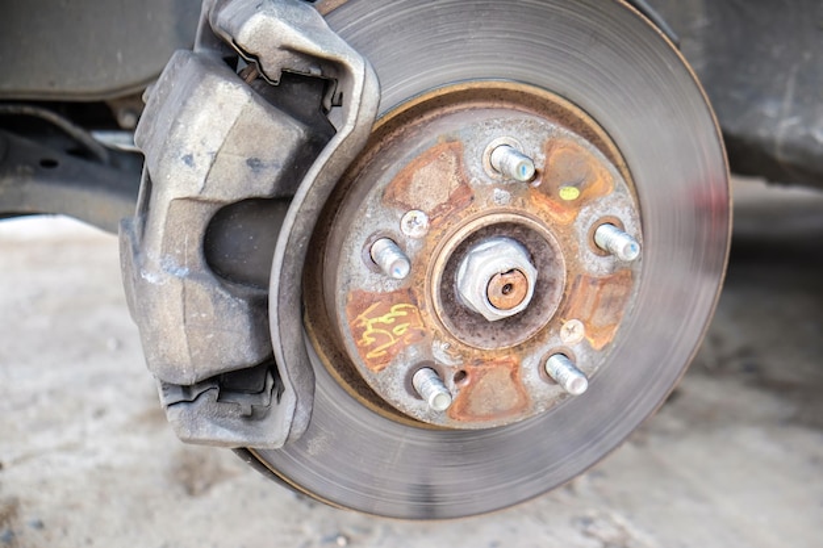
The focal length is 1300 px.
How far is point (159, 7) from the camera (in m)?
0.677
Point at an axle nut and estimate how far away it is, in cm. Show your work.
Position in the image: (497, 279)
Opposite edges: (485, 318), (508, 238)
Size in pixels = sqrt((508 - 485)^2 + (318 - 238)^2) = 83 px
Actual size ≈ 3.8 cm
Depth = focal length * actual size / size in pixels = 1300 * 3.8 / 83 = 59.5 cm
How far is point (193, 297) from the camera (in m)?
0.572
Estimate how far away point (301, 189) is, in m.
0.561
